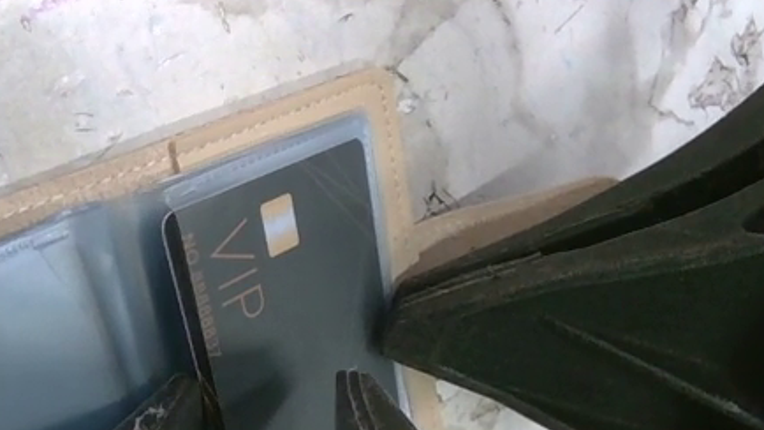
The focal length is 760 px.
Q1. What's the distance from my viewpoint to the grey credit card seen at (271, 244)? Measure in inches. No need to be exact. Don't use digits.
A1. six inches

